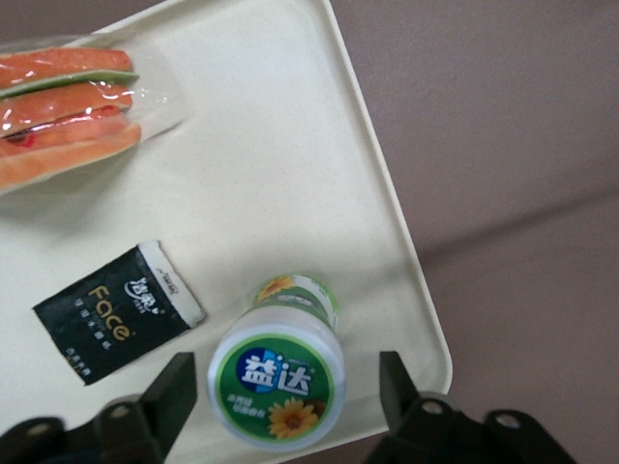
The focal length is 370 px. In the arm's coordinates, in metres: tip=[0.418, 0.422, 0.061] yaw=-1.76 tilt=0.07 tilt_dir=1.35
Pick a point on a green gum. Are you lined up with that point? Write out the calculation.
Green gum: at (279, 382)
Spot straight below the gripper: (290, 360)
Offset right in the picture ~ -0.002 m
Offset up in the picture ~ 0.000 m
Picture right, in the arm's axes = (cos(yaw), sin(yaw)) = (cos(-1.76), sin(-1.76)) = (-0.188, -0.982)
Picture up, in the arm's axes = (-sin(yaw), cos(yaw)) = (0.982, -0.188)
Move = offset right * picture right + offset up * picture up = -0.002 * (-0.188, -0.982) + 0.000 * (0.982, -0.188) = (0.000, 0.002) m
Goal = tip + move = (0.418, 0.422) + (0.000, 0.002) = (0.418, 0.424) m
Distance to move = sqrt(0.000**2 + 0.002**2) = 0.002 m
Lined up (within 0.02 m)? 0.002 < 0.02, so yes
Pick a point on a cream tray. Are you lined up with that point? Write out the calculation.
Cream tray: at (272, 174)
Spot straight below the gripper: (290, 360)
Offset right in the picture ~ -0.018 m
Offset up in the picture ~ 0.079 m
Picture right, in the arm's axes = (cos(yaw), sin(yaw)) = (cos(-1.76), sin(-1.76)) = (-0.188, -0.982)
Picture up, in the arm's axes = (-sin(yaw), cos(yaw)) = (0.982, -0.188)
Move = offset right * picture right + offset up * picture up = -0.018 * (-0.188, -0.982) + 0.079 * (0.982, -0.188) = (0.081, 0.003) m
Goal = tip + move = (0.418, 0.422) + (0.081, 0.003) = (0.499, 0.425) m
Distance to move = sqrt(0.081**2 + 0.003**2) = 0.081 m
Lined up (within 0.02 m)? 0.081 >= 0.02, so no
